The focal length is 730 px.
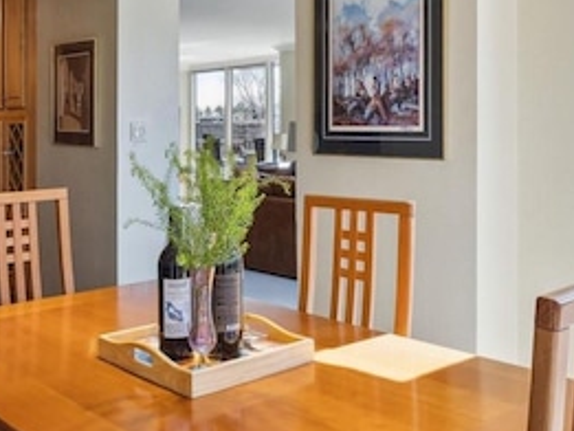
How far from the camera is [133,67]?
14.1 ft

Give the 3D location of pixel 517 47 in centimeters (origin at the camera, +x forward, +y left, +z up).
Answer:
(273, -84, 62)

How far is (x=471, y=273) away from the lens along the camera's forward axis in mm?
2640

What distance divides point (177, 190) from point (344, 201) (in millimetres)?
3899

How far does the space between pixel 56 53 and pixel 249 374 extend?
3.66 metres

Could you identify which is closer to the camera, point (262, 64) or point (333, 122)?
point (333, 122)

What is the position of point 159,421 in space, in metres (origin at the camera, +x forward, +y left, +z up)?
(1.34, 0.24, -0.37)

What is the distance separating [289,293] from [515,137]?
3.12 m

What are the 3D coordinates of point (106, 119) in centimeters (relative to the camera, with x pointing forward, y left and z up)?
(431, 110, 58)

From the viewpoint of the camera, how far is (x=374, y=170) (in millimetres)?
2912

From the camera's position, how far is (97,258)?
4436 millimetres

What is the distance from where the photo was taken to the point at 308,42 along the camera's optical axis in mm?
3097

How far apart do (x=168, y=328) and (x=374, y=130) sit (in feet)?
5.10

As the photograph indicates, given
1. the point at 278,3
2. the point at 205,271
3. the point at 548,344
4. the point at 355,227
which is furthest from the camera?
the point at 278,3

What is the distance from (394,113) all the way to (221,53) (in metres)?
8.97

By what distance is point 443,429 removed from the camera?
1.35 metres

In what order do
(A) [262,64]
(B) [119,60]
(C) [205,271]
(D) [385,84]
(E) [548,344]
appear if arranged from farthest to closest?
(A) [262,64] > (B) [119,60] > (D) [385,84] > (C) [205,271] > (E) [548,344]

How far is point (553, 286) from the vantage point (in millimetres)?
2737

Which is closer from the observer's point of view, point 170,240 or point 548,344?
point 548,344

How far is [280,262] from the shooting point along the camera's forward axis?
6200 millimetres

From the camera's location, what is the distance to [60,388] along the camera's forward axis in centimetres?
147

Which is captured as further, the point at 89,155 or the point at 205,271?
the point at 89,155

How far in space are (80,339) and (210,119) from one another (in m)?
10.9
